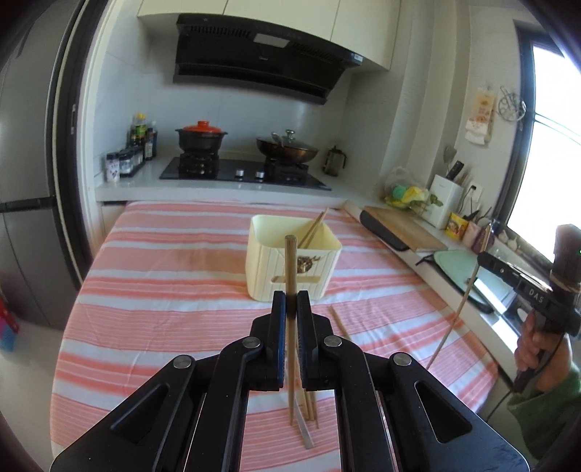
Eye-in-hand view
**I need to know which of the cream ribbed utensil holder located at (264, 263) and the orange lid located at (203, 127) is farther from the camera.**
orange lid

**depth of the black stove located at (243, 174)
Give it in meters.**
0.949

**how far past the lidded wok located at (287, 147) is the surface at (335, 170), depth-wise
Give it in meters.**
0.441

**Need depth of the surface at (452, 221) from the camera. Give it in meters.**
0.891

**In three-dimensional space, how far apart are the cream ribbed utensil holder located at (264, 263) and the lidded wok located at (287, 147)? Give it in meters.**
0.708

